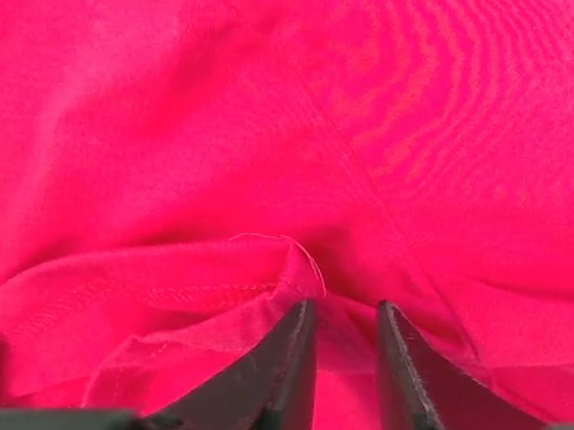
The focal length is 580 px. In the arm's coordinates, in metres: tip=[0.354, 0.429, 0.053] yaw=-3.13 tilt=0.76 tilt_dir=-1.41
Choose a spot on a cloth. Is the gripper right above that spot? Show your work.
Cloth: pixel (172, 112)
Where the gripper would land: (352, 302)
Error right in the image ≈ -0.052 m
Error up in the image ≈ 0.055 m
Image right, in the arm's axes = (cos(yaw), sin(yaw)) = (cos(-3.13), sin(-3.13)) = (-1.000, -0.012)
Image up, in the arm's axes = (-sin(yaw), cos(yaw)) = (0.012, -1.000)
Move = error right × image right + error up × image up = -0.052 × (-1.000, -0.012) + 0.055 × (0.012, -1.000) = (0.053, -0.054) m
Target = tip + move = (0.354, 0.429) + (0.053, -0.054) = (0.407, 0.375) m
Distance to move = √(0.053² + (-0.054)²) = 0.076 m
Lined up (within 0.02 m)? 0.076 ≥ 0.02, so no
